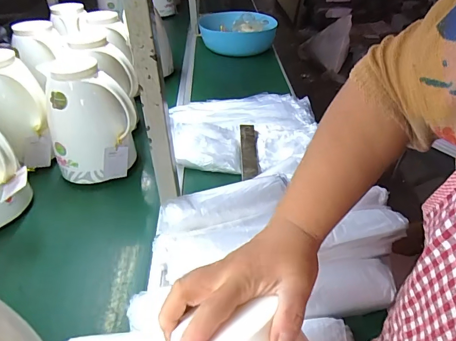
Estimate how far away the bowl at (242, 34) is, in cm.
156.9
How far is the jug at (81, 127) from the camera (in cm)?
78.5
